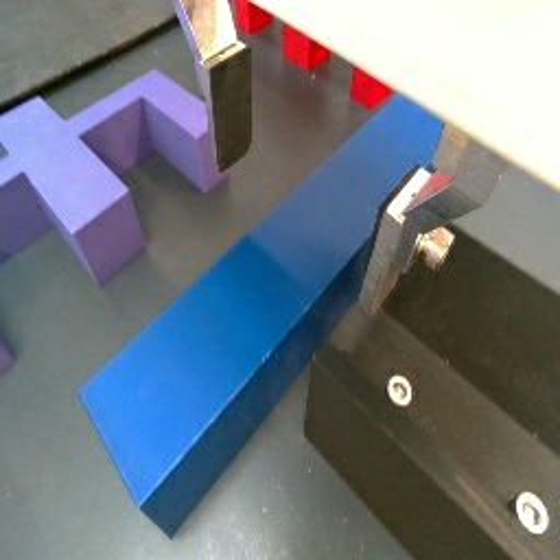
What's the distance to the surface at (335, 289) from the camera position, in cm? 13.8 cm.
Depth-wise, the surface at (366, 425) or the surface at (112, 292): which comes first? The surface at (366, 425).
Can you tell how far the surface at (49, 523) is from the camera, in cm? 12.5 cm.
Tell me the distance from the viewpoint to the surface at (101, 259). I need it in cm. 17.0 cm.
